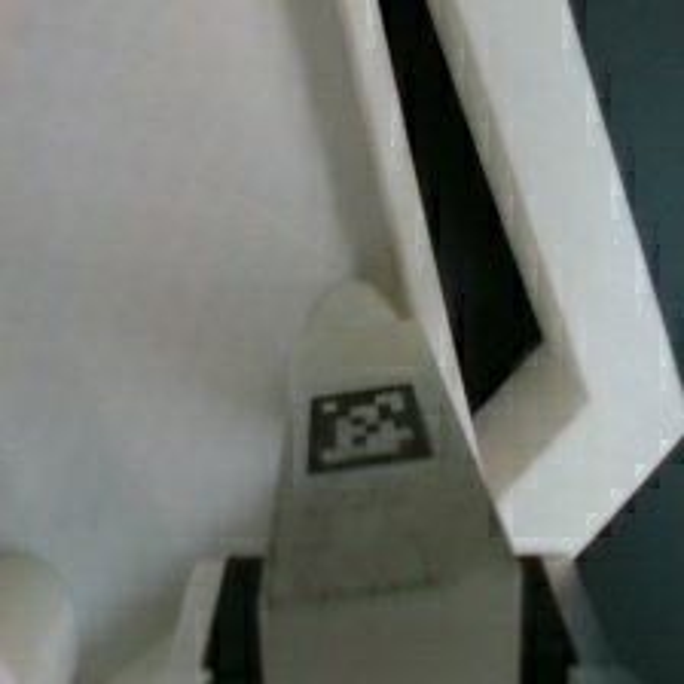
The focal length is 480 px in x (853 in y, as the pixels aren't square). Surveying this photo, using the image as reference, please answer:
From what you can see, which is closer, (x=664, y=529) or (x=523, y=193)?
(x=523, y=193)

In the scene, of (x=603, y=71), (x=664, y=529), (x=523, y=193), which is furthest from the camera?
(x=664, y=529)

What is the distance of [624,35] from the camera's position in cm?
13.2

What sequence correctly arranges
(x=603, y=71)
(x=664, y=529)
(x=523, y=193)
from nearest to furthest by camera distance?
(x=523, y=193), (x=603, y=71), (x=664, y=529)

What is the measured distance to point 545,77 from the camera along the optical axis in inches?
4.21

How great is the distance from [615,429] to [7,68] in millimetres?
158

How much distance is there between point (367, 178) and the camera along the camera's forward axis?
0.402 feet

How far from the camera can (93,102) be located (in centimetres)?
11.8

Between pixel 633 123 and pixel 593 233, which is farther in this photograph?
pixel 633 123

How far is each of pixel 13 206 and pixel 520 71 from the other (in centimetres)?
12.4

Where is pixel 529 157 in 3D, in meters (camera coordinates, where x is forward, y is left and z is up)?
(0.110, -0.041, 0.023)

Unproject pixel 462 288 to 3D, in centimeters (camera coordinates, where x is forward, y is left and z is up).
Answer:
(12.7, -3.0, 0.7)

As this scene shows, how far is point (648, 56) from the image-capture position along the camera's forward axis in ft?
0.438

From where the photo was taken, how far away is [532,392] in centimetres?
12.4

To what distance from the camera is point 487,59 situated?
4.17 inches

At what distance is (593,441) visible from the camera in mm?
119

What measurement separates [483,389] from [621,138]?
5.7cm

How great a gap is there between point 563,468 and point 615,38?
0.228ft

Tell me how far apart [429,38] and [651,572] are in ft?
0.403

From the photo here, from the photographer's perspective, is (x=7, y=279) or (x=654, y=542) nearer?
(x=7, y=279)

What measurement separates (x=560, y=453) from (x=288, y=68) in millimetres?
85

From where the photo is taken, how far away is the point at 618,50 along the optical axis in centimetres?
13.3

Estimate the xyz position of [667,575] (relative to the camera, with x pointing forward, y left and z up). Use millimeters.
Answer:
(158, -105, -44)
